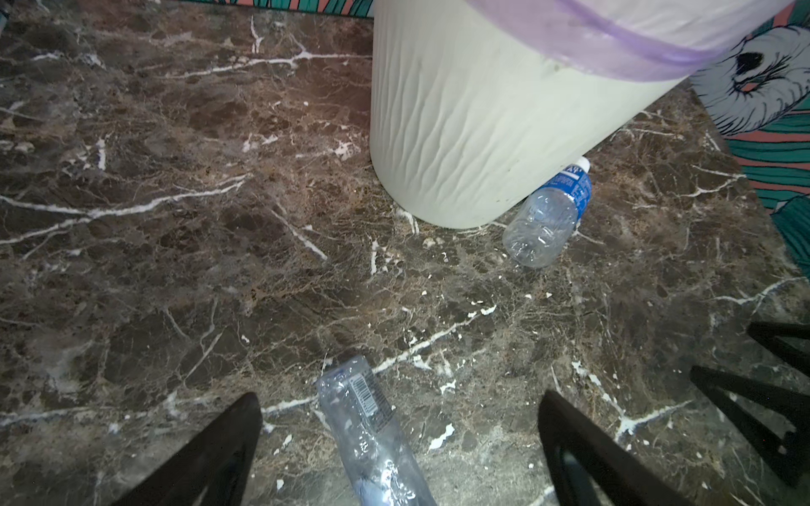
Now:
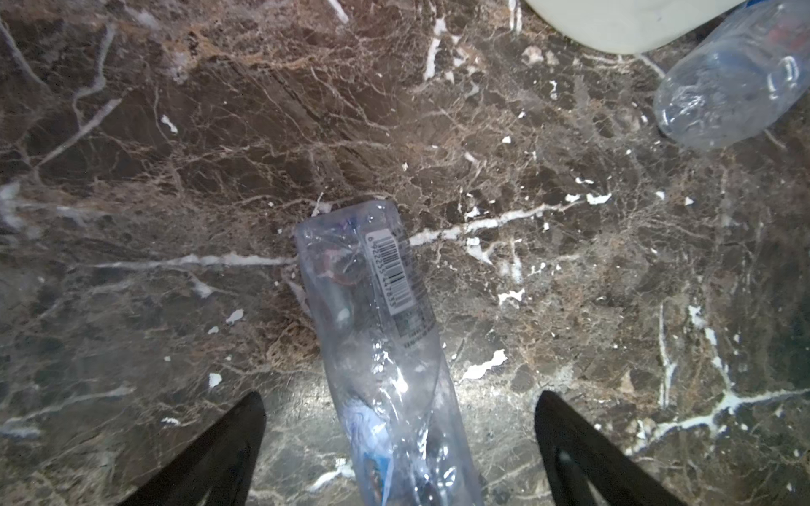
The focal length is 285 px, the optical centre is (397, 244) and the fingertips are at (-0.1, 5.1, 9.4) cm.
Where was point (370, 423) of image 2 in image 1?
[374, 493]
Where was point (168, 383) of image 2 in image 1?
[254, 492]
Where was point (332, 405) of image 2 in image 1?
[350, 486]
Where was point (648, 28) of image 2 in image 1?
[492, 208]
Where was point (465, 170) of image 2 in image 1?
[403, 317]
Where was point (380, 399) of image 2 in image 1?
[377, 475]
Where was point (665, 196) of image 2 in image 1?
[532, 296]
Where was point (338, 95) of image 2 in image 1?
[327, 297]
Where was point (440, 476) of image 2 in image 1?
out of view
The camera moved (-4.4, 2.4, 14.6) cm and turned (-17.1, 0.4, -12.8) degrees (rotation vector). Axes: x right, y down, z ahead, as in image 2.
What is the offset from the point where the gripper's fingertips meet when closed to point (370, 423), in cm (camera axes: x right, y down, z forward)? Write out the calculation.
In image 1: (374, 493)
Lens distortion: small, but non-square pixels can throw off triangulation
Depth ≈ 10.8 cm
Right of the camera ≈ -1.0 cm
Down from the camera ≈ 6.4 cm
From the fingertips = (right, down, depth) − fingertips = (-1.0, 6.4, 10.8) − (-0.1, 5.1, 9.4) = (-0.9, 1.3, 1.4) cm
If I closed now, would that point be between the fingertips? maybe
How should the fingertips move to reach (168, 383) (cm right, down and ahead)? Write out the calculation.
In image 1: (254, 492)
Lens distortion: small
Without the rotation = (254, 492) rotated by (17.1, -0.4, 12.8) degrees = (240, 342)
Parallax in x = 240 − 168 = 72 px
Pixels from centre = 240 − 397 = -157 px
Depth = (focal length × move right − pixels from centre × move ahead) / parallax = (285 × (-4.4) − (-157) × 14.6) / 72 = (-1254 − (-2292.2)) / 72 = 1038.2 / 72 = 14.4 cm
Right of the camera ≈ -11.6 cm
Down from the camera ≈ 6.6 cm
From the fingertips = (right, down, depth) − fingertips = (-11.6, 6.6, 14.4) − (-0.1, 5.1, 9.4) = (-11.5, 1.5, 5.0) cm
If I closed now, would that point be between the fingertips? no
